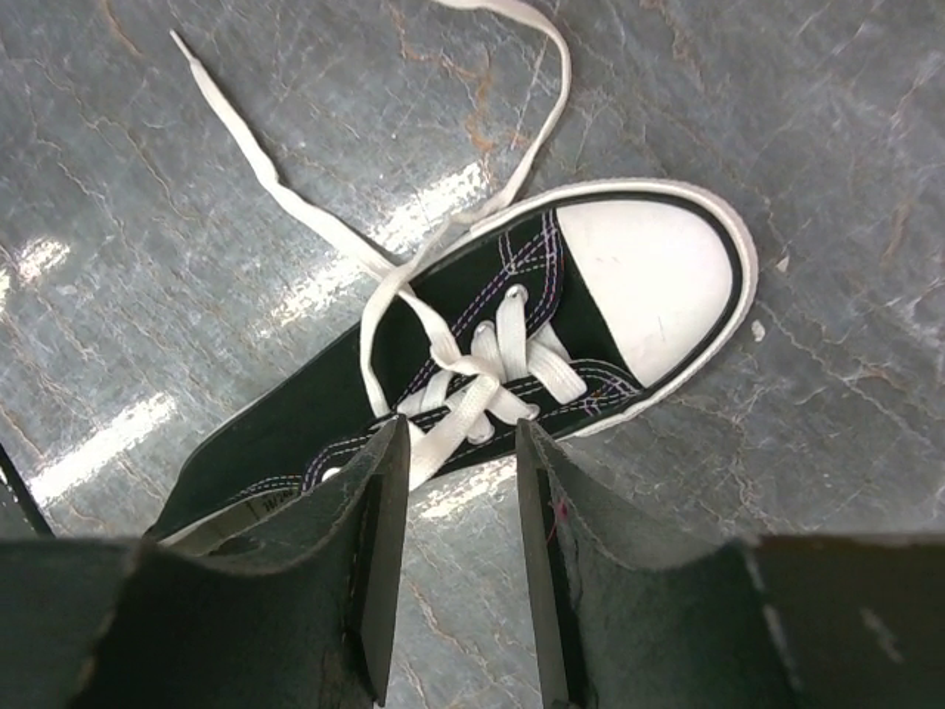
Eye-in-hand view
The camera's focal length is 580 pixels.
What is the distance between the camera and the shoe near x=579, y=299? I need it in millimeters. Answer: 194 mm.
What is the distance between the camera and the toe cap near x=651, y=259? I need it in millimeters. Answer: 190 mm.
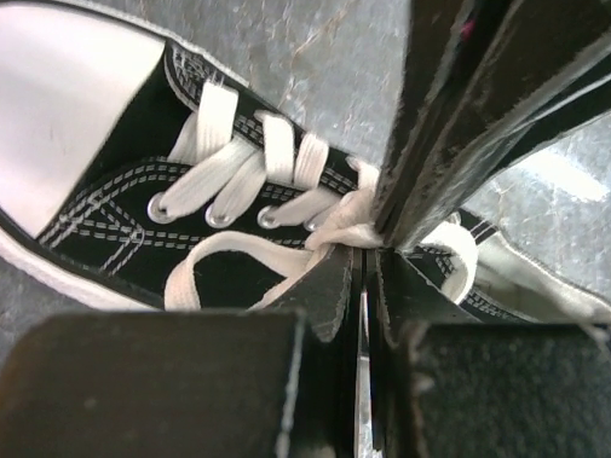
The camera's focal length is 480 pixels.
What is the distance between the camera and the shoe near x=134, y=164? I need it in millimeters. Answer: 137 mm.
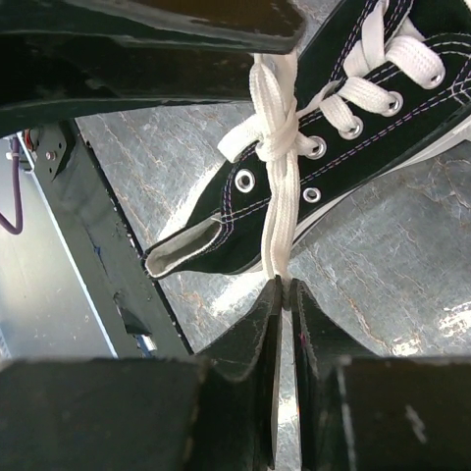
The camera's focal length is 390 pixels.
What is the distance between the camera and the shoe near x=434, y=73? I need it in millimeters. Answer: 132 mm.
